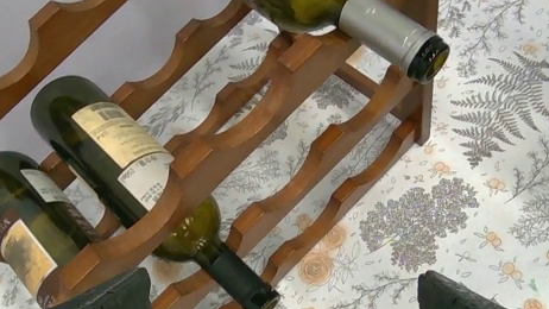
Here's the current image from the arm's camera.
Prompt: Project the fingertip-to-reddish-brown wine rack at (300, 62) vector onto the approach axis: how long is it? Roughly is fine.
Response: 7 inches

Prompt: Gripper pointing at the reddish-brown wine rack with under 0.7 inches of offset from its axis?
Response: no

Prompt: How much farther forward along the tool axis is the bottle at (38, 229) than the fingertips? Roughly is fine.
Response: 6 inches

Prompt: What lateral offset separates the bottle at (38, 229) from the gripper's fingertips? Roughly is fine.
Response: 8 inches left

